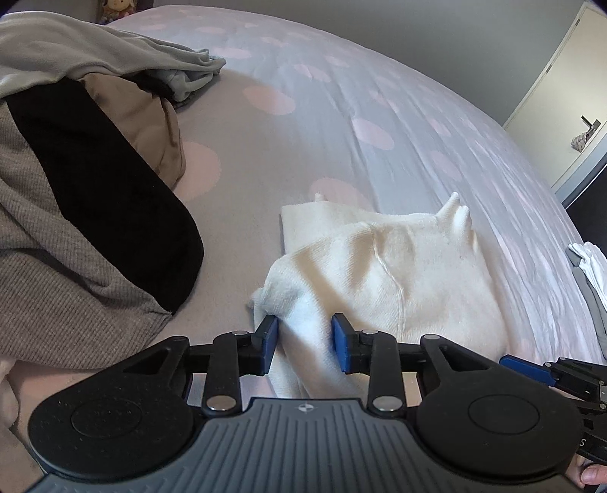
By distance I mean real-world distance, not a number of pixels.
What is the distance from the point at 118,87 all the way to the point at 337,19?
1821mm

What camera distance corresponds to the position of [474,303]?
0.20 m

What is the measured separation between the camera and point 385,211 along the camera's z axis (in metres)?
0.26

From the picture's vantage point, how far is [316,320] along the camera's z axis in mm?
131

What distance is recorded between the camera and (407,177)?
0.32 metres

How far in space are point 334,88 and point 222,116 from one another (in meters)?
0.23

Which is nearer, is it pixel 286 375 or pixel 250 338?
pixel 250 338

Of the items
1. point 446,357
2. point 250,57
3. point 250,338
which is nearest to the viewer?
point 446,357

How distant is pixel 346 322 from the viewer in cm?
12.2

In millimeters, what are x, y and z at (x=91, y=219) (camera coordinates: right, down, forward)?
(-114, -19, 122)

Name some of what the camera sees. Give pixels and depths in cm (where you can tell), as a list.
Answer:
- white folded garment [592, 266]
- sweater [387, 273]: 17.8 cm

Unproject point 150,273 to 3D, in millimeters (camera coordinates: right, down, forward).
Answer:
(-81, 11, 136)

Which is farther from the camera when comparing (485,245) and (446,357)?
(485,245)

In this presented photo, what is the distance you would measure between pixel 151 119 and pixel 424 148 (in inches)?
15.07

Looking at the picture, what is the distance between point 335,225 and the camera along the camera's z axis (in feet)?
0.68

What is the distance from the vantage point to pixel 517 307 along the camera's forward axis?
277mm

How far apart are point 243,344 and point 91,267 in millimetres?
92

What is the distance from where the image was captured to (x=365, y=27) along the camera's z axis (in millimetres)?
1362
